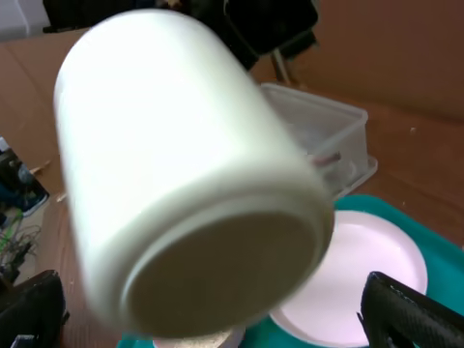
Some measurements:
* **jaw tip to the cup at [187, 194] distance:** 0.048 m
